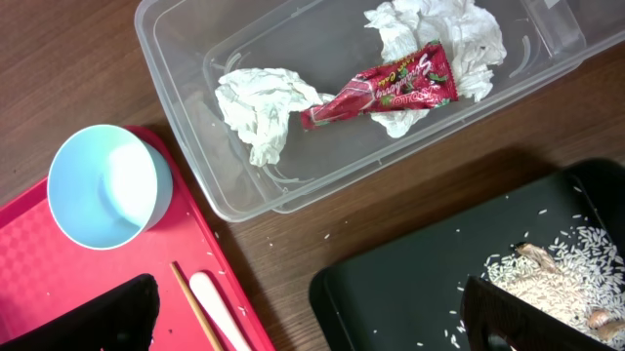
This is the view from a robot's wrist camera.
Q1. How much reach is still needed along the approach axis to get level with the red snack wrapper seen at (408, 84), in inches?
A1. That'd be 8.1 in.

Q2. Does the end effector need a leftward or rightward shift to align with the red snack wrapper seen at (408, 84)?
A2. Right for the red snack wrapper seen at (408, 84).

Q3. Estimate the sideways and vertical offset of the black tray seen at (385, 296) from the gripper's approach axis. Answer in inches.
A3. Shift 2.8 in to the right and 6.2 in down.

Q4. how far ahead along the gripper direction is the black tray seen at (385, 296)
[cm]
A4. 15.2 cm from the fingertips.

